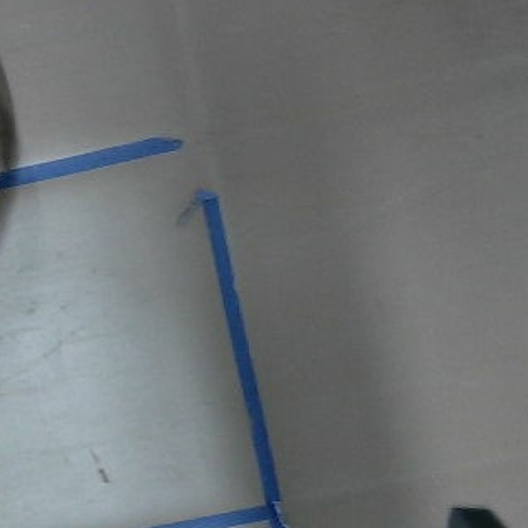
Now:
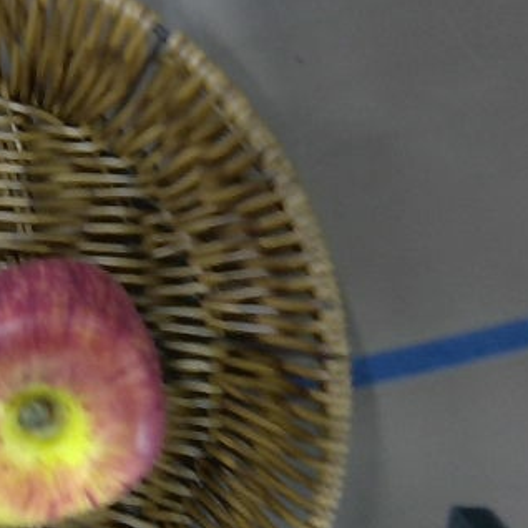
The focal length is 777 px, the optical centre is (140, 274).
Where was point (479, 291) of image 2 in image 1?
[88, 129]
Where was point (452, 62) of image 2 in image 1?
[68, 1]
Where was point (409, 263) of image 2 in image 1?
[50, 112]
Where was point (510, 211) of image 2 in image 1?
[102, 85]
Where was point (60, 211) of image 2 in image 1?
out of view
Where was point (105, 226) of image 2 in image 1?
out of view
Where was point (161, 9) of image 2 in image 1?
out of view
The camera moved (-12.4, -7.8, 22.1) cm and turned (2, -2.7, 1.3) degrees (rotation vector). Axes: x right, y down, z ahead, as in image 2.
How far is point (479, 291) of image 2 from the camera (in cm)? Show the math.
In image 1: (88, 129)
Lens distortion: small
Without the rotation = (88, 129) rotated by (-2, 2.7, -1.3) degrees = (122, 158)
Parallax in x = 122 - 479 = -357 px
Pixels from centre = 122 - 140 = -18 px
Depth = (focal length * move right - pixels from centre * move ahead) / parallax = (777 * (-12.4) - (-18) * 22.1) / (-357) = (-9634.8 - (-397.8)) / (-357) = -9237 / (-357) = 25.9 cm
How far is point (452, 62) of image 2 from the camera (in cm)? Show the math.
In image 1: (68, 1)
Lens distortion: small
Without the rotation = (68, 1) rotated by (-2, 2.7, -1.3) degrees = (100, 33)
Parallax in x = 100 - 452 = -352 px
Pixels from centre = 100 - 140 = -40 px
Depth = (focal length * move right - pixels from centre * move ahead) / parallax = (777 * (-12.4) - (-40) * 22.1) / (-352) = (-9634.8 - (-884)) / (-352) = -8750.8 / (-352) = 24.9 cm
